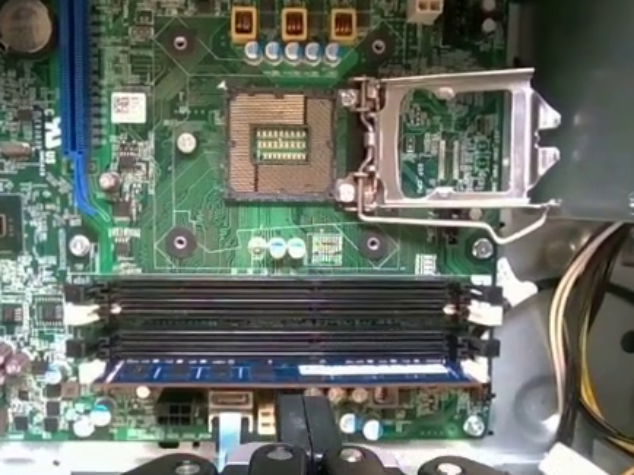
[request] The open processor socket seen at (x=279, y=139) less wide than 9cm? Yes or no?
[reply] Yes
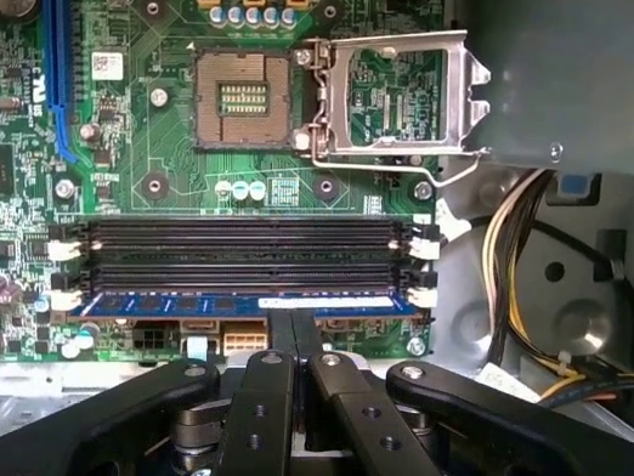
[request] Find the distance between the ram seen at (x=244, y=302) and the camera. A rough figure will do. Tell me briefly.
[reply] 20cm or so.
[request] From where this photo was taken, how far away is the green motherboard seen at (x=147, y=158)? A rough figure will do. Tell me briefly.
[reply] Roughly 21cm from the viewpoint.
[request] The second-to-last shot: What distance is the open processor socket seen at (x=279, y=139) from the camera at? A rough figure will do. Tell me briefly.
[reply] Estimated at 22cm.
